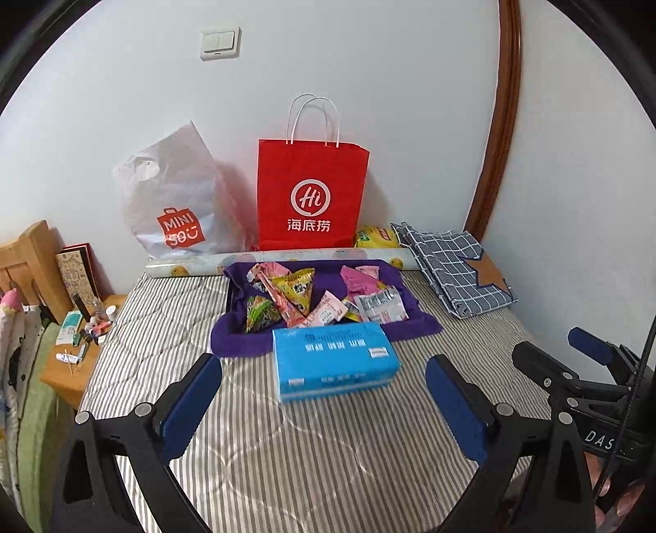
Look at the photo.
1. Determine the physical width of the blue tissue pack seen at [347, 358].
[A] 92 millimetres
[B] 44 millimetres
[A] 92 millimetres
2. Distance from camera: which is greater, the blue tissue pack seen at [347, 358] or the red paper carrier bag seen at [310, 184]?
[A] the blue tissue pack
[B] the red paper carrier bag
[B] the red paper carrier bag
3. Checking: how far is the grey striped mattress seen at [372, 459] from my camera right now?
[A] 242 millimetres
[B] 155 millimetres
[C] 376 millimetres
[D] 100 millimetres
[A] 242 millimetres
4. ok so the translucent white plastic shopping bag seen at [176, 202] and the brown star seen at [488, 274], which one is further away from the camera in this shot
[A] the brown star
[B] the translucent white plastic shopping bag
[A] the brown star
